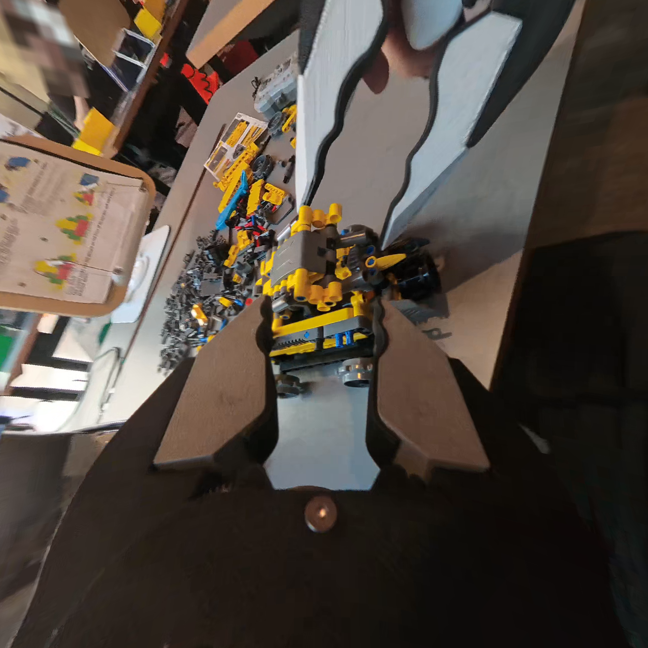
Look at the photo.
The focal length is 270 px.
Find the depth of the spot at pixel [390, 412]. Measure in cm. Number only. 7.3
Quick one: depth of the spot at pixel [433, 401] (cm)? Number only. 7.6
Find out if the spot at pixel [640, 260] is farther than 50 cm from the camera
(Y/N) N.
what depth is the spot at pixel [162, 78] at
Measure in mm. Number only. 1630
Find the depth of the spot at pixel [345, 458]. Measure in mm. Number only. 204
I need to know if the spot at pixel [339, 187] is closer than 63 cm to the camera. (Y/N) Y.
